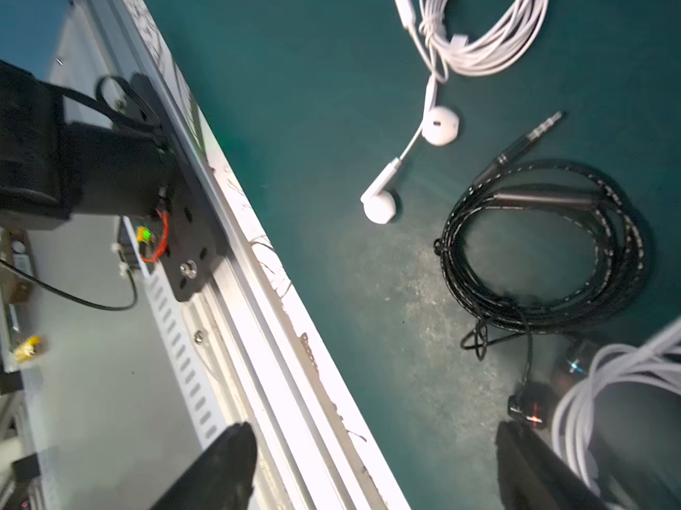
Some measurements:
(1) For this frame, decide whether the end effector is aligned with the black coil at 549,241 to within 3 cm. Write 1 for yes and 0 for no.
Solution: 0
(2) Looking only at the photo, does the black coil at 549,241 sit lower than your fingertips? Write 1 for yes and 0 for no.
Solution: 0.
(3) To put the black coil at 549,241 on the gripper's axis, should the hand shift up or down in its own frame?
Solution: The gripper should go up.
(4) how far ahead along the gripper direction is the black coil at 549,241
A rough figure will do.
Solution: I'd say 7 cm.
